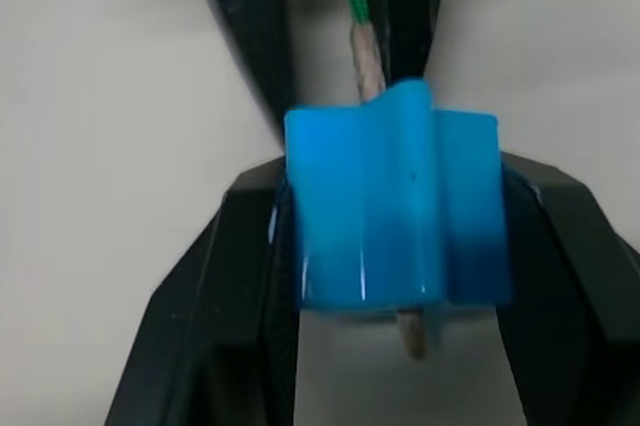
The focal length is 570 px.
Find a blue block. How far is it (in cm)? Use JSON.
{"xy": [397, 205], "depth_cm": 7.7}
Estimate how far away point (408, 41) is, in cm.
9.9
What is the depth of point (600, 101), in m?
0.11
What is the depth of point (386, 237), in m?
0.08
